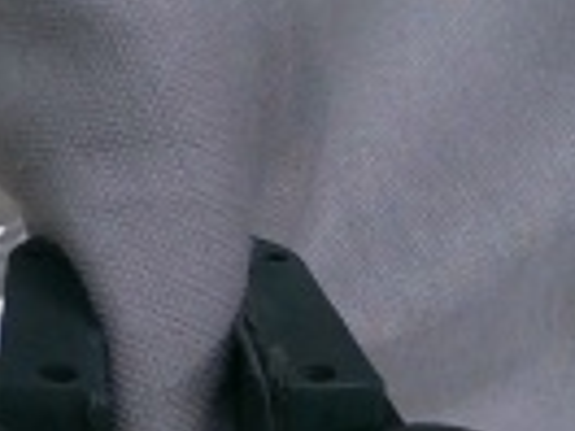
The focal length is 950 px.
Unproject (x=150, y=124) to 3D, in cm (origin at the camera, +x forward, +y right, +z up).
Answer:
(8.7, -1.3, 0.8)

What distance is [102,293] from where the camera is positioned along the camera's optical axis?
85 millimetres

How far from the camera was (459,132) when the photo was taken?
0.141 meters

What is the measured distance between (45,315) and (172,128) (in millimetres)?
21

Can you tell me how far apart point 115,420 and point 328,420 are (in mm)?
18

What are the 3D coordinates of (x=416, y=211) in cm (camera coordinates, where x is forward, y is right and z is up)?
(13.5, 1.6, 0.0)

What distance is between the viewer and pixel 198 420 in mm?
85

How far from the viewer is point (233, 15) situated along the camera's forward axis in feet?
0.309

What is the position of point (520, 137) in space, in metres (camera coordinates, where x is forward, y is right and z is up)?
(0.144, 0.031, 0.011)

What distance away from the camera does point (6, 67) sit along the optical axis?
0.085 meters

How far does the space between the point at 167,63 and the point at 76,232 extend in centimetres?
1.8

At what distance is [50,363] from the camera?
0.253ft

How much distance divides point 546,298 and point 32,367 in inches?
3.73

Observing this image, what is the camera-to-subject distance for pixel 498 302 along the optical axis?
5.74 inches

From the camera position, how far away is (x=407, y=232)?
0.135 metres

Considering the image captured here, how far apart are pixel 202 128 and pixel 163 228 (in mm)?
10

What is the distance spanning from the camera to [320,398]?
0.253 feet

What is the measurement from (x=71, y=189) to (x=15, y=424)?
2.3cm
